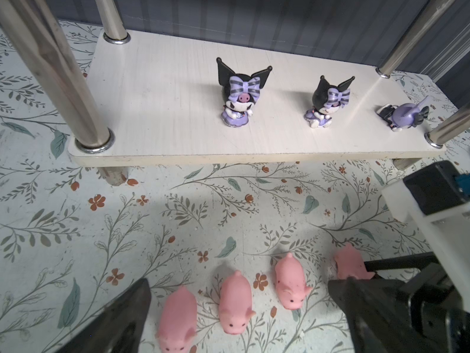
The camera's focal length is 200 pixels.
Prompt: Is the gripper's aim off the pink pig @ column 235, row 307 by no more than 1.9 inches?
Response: Nope

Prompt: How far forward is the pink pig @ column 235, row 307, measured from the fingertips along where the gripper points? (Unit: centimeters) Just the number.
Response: 5.0

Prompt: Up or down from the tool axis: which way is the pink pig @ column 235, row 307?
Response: down

